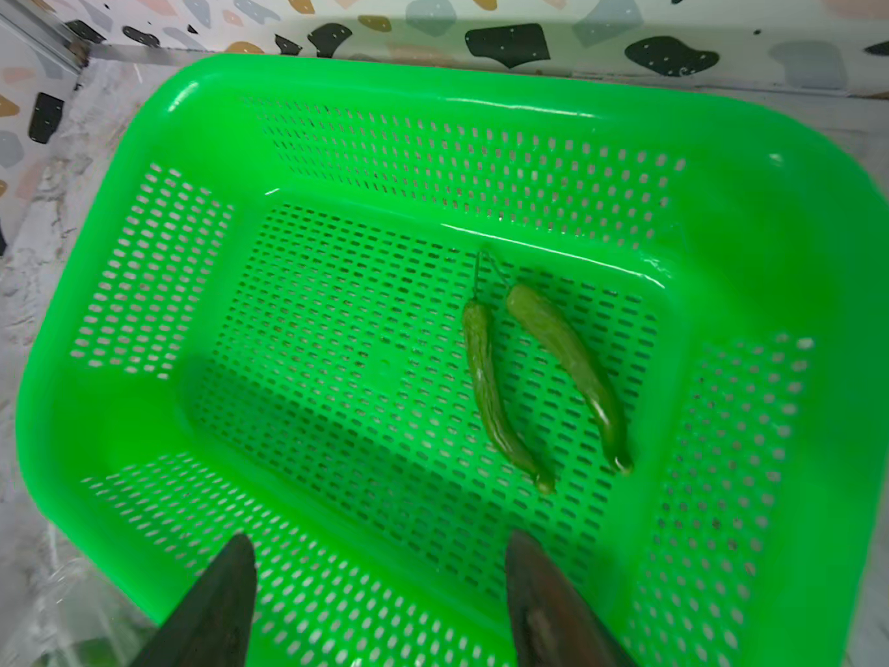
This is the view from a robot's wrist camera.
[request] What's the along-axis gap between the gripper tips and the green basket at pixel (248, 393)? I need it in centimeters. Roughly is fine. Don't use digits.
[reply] nineteen centimetres
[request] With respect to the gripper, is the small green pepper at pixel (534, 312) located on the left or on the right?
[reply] right
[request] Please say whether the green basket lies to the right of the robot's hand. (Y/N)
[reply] N
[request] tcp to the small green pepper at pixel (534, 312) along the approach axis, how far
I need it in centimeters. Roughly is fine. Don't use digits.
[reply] sixteen centimetres
